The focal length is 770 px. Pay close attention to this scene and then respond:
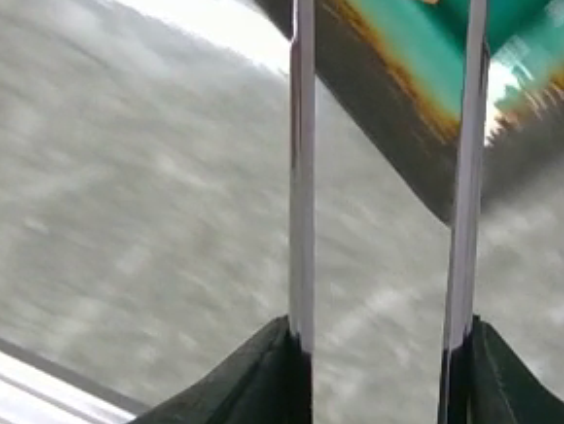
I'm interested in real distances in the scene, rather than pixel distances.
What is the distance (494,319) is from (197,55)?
0.164 meters

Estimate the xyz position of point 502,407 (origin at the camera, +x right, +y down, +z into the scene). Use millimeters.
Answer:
(28, 25, 93)

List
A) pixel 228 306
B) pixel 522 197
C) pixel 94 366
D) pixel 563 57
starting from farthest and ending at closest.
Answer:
pixel 94 366
pixel 228 306
pixel 522 197
pixel 563 57

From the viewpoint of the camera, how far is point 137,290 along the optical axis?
37.2 cm

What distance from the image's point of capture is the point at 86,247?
37.2cm

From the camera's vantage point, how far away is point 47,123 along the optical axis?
0.353 metres

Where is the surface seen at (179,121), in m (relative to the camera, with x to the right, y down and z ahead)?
(-0.041, -0.037, 0.332)

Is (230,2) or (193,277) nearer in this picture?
(230,2)

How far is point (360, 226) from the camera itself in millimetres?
321

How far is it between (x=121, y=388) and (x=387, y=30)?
0.231 meters

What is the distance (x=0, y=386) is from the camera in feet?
1.390

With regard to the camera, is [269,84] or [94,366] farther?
[94,366]

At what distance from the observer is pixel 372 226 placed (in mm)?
319

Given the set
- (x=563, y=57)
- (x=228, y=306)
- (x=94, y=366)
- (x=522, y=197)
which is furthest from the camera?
(x=94, y=366)

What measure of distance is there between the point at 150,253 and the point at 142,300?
0.026m

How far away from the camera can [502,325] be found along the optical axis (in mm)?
316

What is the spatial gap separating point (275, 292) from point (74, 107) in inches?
4.58

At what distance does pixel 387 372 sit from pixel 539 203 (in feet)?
0.350

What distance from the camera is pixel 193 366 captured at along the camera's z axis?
378 mm

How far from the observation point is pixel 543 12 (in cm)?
25.4

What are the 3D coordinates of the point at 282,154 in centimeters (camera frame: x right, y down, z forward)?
(0.1, -2.3, 32.1)

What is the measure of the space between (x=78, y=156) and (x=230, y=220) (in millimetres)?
73

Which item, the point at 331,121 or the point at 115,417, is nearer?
the point at 331,121
